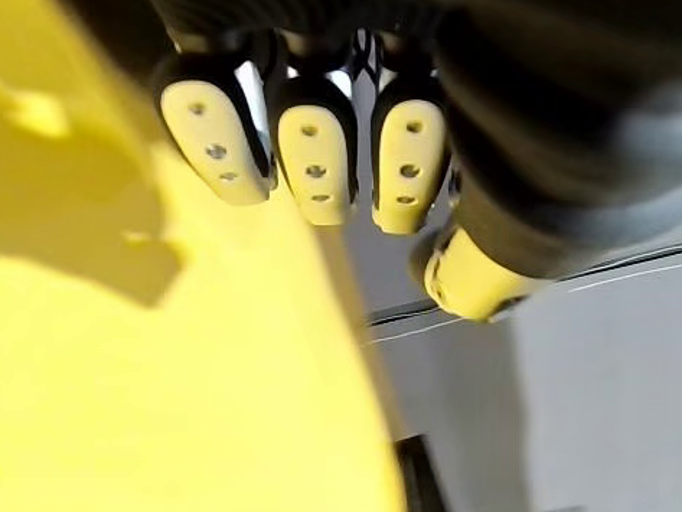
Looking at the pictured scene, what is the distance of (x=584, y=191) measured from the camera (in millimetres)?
59

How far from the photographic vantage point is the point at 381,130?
10.2 cm

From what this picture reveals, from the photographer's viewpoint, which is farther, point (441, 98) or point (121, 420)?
point (121, 420)

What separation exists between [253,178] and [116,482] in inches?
4.24

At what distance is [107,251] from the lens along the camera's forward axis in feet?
0.51

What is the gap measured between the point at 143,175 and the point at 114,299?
0.05 m

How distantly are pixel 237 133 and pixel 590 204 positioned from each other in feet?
0.29

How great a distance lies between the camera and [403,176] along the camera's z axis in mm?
129

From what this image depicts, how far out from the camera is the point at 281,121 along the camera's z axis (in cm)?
11.6

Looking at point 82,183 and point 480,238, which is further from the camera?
point 82,183

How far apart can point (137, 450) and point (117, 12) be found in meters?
0.14

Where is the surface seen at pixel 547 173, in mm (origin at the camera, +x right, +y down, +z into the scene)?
(29, -11, 58)

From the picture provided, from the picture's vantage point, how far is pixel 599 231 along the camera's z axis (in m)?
0.07

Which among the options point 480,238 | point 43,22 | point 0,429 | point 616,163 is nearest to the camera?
point 616,163

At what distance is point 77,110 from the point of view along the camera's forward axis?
15.2 centimetres

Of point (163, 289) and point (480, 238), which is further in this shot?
point (163, 289)

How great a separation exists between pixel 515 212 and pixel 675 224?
31 mm

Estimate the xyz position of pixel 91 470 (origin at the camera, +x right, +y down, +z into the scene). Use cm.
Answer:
(-7.6, 6.6, 13.8)

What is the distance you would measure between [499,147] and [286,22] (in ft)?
0.15

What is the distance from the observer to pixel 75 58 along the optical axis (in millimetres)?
148

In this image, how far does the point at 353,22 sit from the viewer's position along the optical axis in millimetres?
74

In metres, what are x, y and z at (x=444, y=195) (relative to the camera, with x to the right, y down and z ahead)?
(0.053, -0.031, 0.216)

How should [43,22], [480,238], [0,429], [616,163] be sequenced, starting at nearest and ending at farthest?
[616,163] → [480,238] → [0,429] → [43,22]
